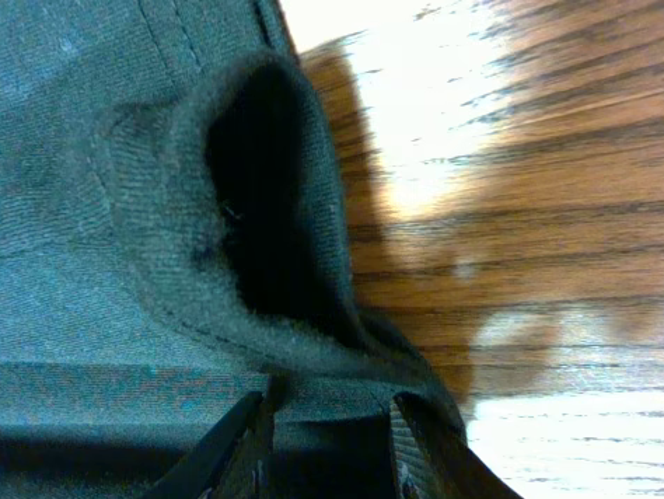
How far to go forward till I'm level with the black fabric at x=118, y=264? [centimetres] Leave out the unit.
0.9

How much do the fingers need to go left or right to get in line with the black fabric at x=118, y=264? [centimetres]
left: 4.3

